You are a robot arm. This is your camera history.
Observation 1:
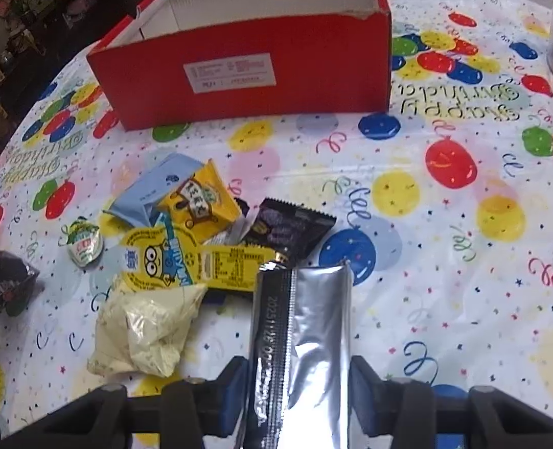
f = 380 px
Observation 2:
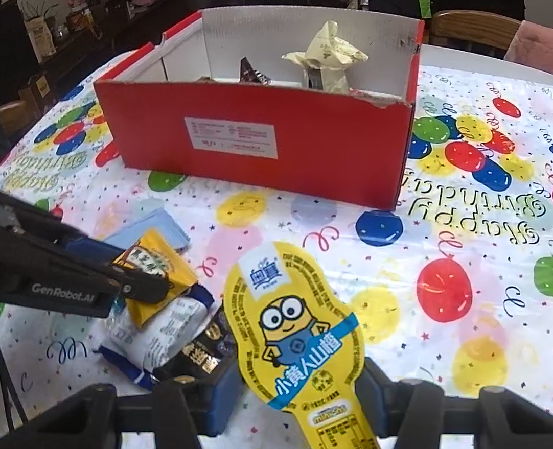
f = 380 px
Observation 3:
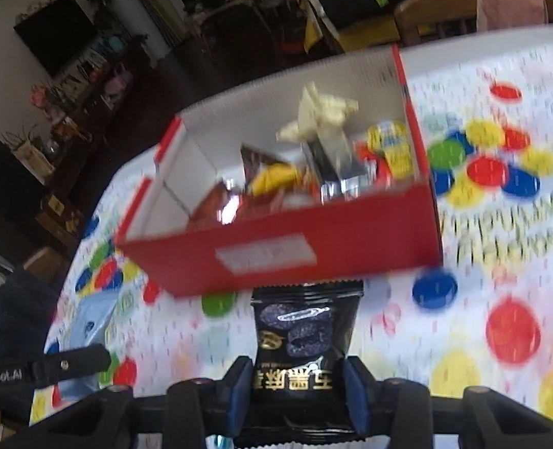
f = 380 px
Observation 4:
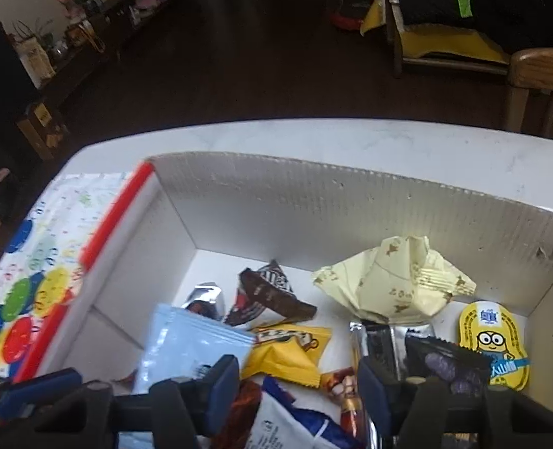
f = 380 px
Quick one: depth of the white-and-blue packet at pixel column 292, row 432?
Looks like 180mm.
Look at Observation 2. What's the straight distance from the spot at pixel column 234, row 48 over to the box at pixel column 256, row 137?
Just about 239mm.
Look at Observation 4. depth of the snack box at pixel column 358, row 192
I'd estimate 210mm.
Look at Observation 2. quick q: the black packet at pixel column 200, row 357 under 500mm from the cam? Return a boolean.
True
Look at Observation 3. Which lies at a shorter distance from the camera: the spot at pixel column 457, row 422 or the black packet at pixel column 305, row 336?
The spot at pixel column 457, row 422, I think.
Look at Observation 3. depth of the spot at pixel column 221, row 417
That's 90mm.
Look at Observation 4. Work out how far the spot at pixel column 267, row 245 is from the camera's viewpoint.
That's 283mm.
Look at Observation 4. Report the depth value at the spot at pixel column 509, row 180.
Its depth is about 313mm.
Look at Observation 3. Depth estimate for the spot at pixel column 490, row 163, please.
Somewhere near 341mm.
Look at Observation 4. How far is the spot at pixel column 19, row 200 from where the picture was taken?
Somewhere near 1789mm.
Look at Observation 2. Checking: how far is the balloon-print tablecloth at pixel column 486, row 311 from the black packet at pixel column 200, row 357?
roughly 197mm
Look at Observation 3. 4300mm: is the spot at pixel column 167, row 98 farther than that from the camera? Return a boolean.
False
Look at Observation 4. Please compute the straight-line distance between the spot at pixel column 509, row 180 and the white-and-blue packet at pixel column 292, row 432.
The distance is about 296mm.
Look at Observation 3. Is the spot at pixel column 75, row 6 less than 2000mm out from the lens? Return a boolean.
False
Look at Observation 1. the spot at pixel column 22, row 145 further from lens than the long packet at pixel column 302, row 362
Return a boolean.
True
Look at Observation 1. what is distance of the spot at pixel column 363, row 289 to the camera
I'd estimate 237mm.
